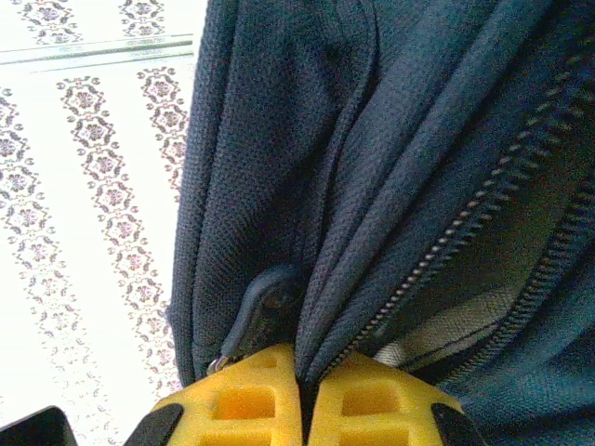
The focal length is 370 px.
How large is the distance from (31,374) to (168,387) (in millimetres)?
215

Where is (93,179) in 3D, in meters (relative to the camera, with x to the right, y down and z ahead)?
(-0.355, -0.082, 0.631)

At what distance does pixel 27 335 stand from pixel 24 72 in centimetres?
43.0

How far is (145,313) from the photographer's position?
0.64 m

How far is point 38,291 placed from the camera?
1.944 ft

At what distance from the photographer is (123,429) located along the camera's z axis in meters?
0.62

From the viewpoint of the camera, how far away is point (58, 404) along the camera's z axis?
592 mm

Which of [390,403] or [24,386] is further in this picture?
[24,386]

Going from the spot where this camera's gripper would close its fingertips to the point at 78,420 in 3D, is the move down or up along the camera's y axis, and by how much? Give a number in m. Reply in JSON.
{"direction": "down", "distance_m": 0.284}

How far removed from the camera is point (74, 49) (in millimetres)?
609

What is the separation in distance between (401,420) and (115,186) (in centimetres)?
68.2

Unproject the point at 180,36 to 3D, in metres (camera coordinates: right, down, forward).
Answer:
(-0.210, -0.343, 0.653)

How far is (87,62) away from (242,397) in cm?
73.0

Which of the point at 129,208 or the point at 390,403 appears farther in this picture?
the point at 129,208

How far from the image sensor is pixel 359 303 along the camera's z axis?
7.0cm

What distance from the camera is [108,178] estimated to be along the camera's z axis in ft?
2.10

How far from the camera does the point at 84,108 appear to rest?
63.2 cm

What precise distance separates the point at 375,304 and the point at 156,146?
67.8cm

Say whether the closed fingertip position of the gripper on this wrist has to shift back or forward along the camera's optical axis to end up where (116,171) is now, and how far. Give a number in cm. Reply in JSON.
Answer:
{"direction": "forward", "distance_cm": 55.1}

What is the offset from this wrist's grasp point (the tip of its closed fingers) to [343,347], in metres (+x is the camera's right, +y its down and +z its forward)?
(0.008, -0.012, -0.023)

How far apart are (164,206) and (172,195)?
0.083ft

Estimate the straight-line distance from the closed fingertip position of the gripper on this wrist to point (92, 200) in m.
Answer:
0.65

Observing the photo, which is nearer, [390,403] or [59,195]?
[390,403]

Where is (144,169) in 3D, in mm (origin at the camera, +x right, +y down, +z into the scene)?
(-277, -104, 659)

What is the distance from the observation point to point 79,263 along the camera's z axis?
616mm
